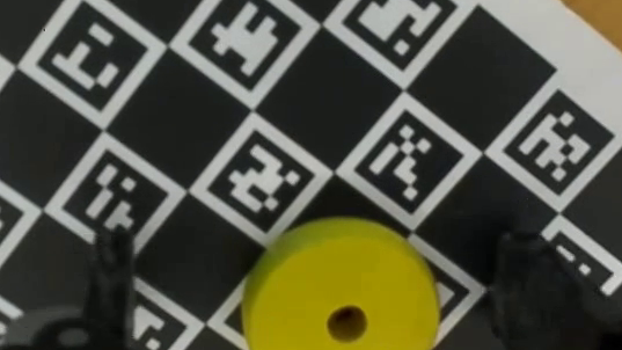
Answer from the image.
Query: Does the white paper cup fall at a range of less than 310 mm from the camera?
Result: no white paper cup in view
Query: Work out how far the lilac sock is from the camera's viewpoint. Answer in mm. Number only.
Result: can't see any lilac sock
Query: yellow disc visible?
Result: yep
